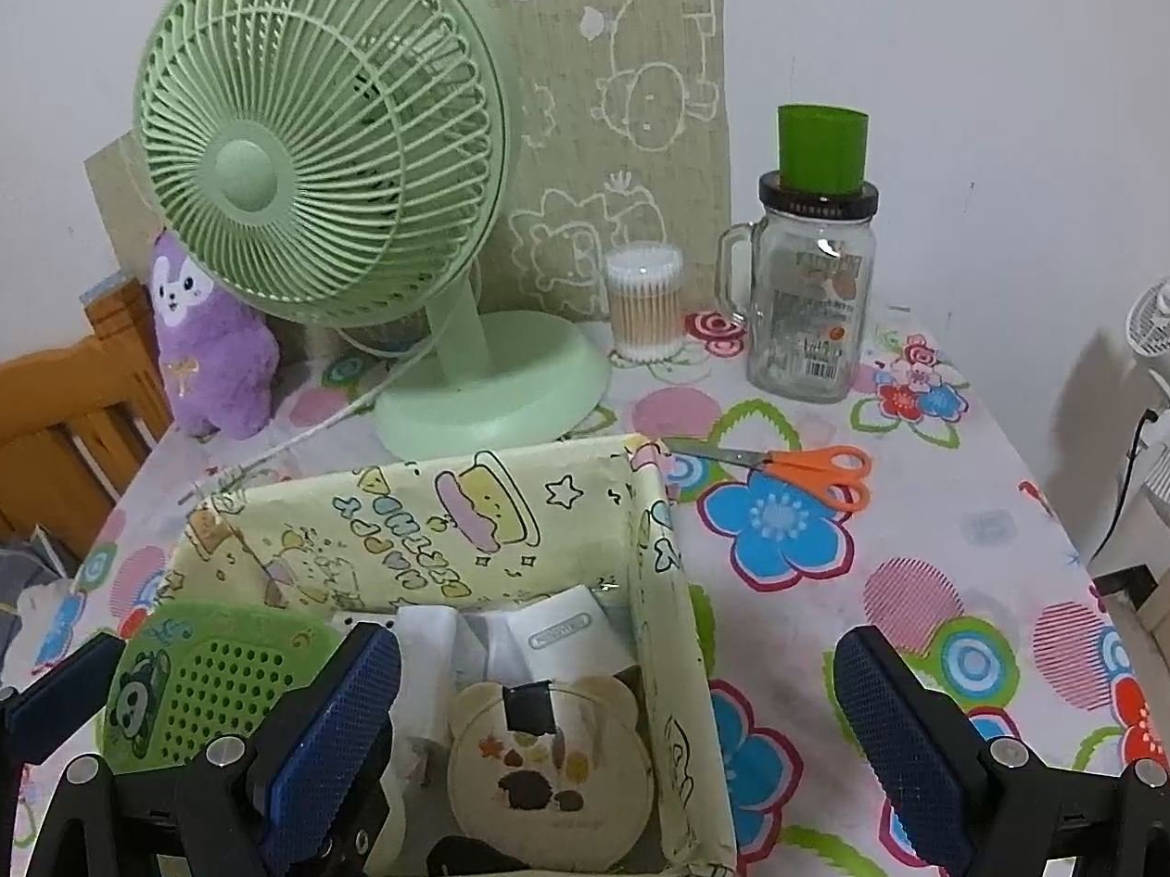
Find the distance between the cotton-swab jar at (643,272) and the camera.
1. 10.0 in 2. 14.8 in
2. 14.8 in
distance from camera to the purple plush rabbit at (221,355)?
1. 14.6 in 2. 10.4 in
1. 14.6 in
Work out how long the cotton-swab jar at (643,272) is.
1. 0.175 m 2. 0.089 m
2. 0.089 m
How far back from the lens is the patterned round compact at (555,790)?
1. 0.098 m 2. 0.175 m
2. 0.175 m
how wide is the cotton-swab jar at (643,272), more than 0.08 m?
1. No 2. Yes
1. No
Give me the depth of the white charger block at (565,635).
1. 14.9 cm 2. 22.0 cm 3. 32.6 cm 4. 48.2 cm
2. 22.0 cm
